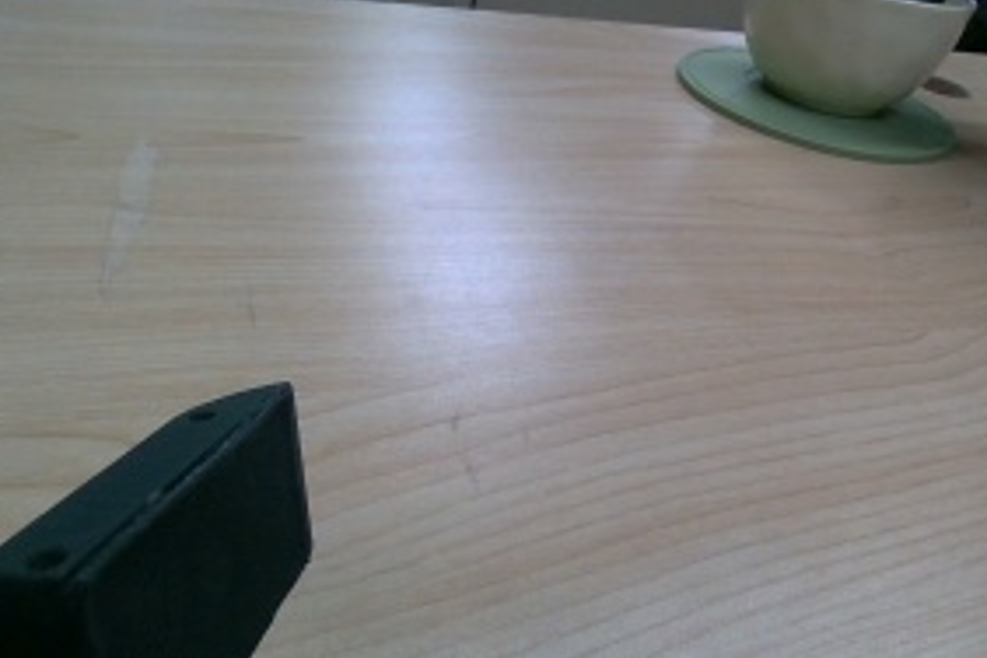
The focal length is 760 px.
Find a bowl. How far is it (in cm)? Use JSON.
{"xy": [848, 43], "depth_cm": 36.7}
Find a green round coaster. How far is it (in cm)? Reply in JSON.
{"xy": [908, 134], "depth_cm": 41.0}
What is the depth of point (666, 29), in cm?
50.4
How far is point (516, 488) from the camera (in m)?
0.171
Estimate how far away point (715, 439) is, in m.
0.196
